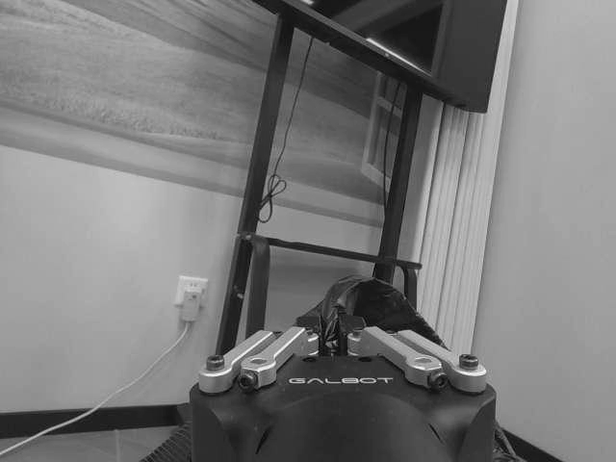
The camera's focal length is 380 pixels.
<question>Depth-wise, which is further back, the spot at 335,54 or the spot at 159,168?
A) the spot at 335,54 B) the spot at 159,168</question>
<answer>A</answer>
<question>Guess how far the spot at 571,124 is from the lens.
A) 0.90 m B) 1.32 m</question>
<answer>B</answer>
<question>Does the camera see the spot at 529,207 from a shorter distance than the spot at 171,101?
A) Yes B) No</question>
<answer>B</answer>
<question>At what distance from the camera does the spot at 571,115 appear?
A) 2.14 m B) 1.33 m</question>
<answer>B</answer>
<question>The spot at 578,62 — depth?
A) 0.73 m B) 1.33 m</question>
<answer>B</answer>
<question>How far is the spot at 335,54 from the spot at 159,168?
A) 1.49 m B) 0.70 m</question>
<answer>B</answer>
